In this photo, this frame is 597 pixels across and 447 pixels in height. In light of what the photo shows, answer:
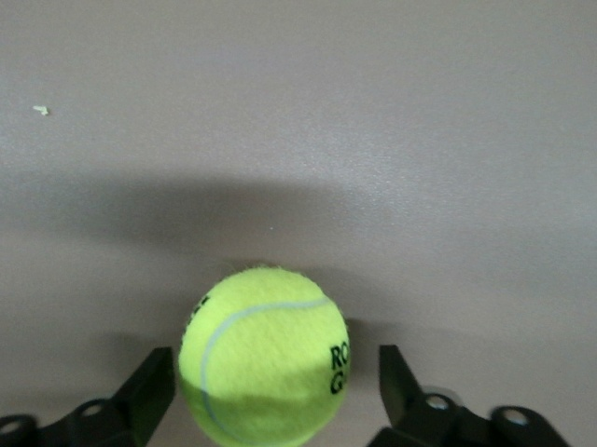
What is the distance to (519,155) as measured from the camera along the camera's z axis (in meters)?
0.178

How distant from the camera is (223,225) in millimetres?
174

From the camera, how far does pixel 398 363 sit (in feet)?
0.434

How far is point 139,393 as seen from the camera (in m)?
0.118

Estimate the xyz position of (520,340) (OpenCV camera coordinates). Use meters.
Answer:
(0.113, 0.060, 0.185)

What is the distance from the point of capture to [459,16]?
0.171 m

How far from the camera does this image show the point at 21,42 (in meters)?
0.162

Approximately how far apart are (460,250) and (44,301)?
204 millimetres

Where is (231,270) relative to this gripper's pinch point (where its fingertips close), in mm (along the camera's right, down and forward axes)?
(-23, -38, 12)

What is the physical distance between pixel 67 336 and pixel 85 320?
0.012 meters

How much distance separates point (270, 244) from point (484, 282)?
0.110 metres

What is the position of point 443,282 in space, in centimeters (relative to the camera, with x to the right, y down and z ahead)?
(7.2, 2.9, 18.1)

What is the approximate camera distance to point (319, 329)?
137 millimetres

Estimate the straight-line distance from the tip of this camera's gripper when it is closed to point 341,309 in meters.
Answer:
0.039

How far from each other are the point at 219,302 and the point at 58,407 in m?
0.114

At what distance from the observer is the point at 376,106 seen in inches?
6.79

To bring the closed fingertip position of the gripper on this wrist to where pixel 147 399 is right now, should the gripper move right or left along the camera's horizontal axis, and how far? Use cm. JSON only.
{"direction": "left", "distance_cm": 4.2}

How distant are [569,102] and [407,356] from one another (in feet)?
0.492

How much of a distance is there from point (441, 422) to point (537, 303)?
0.121m

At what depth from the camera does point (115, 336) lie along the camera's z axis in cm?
17.4

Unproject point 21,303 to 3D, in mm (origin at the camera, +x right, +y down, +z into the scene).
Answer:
(-133, 37, 171)

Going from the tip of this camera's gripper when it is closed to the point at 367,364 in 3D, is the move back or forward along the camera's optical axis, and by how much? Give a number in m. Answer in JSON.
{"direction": "forward", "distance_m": 0.019}
